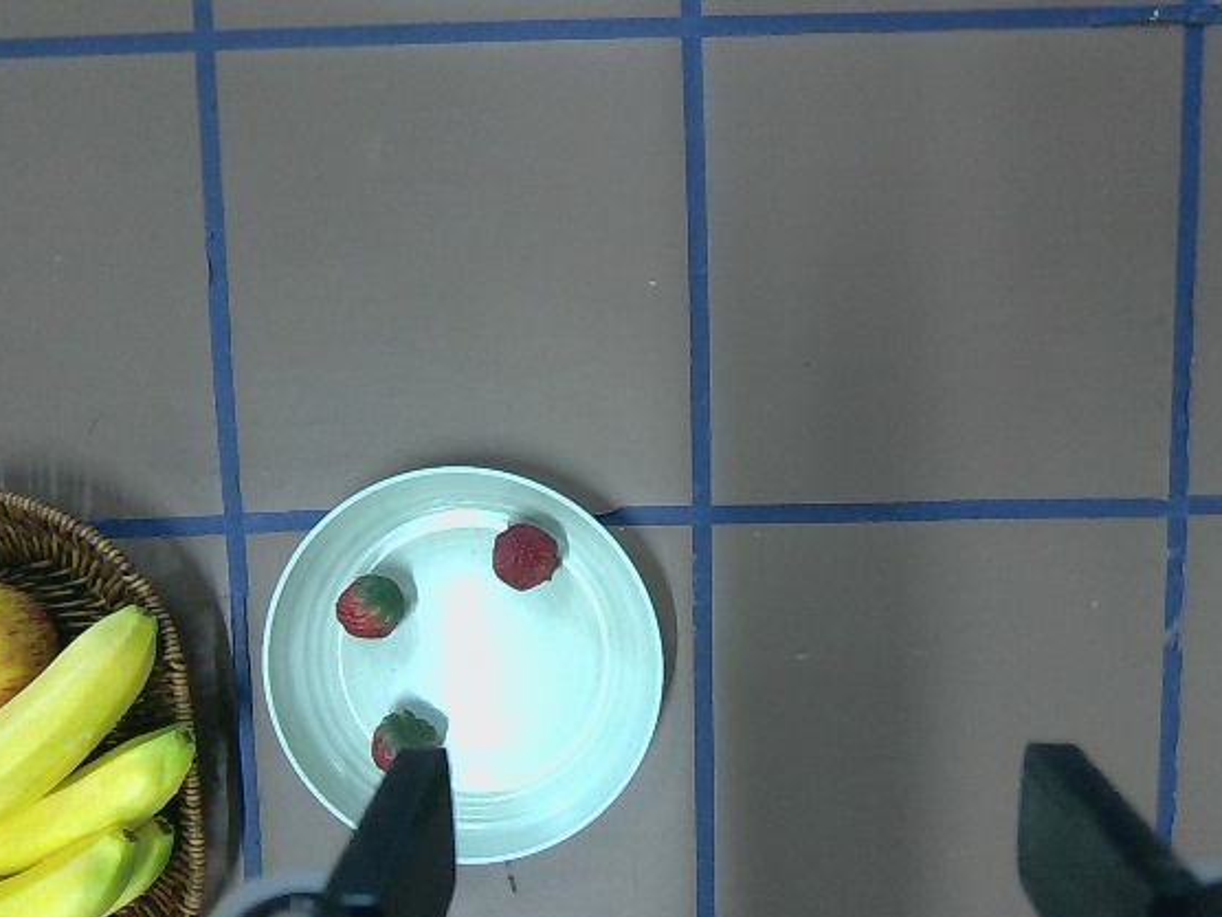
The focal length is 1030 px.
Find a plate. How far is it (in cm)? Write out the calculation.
Pixel: (543, 715)
Endpoints: (273, 596), (656, 726)
Apparent size = sqrt((656 - 273)**2 + (726 - 596)**2) = 404 px
Actual size ~ 19.9 cm
Distance = focal length * actual size / apparent size = 1030 * 19.9 / 404 = 50.7 cm
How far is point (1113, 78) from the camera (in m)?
0.494
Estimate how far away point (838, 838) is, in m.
0.534
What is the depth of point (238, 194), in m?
0.507
